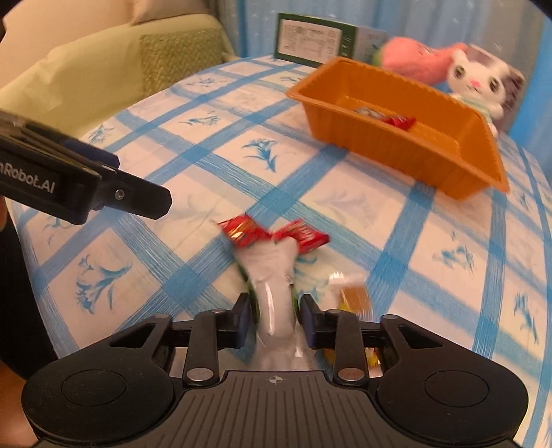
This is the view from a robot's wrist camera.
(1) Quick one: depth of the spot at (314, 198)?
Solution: 241 mm
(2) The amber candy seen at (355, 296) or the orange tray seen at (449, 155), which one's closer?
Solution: the amber candy
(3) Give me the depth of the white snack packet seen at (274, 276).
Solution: 143 mm
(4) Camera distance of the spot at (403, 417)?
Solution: 39 mm
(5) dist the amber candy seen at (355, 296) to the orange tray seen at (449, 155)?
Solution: 175 mm
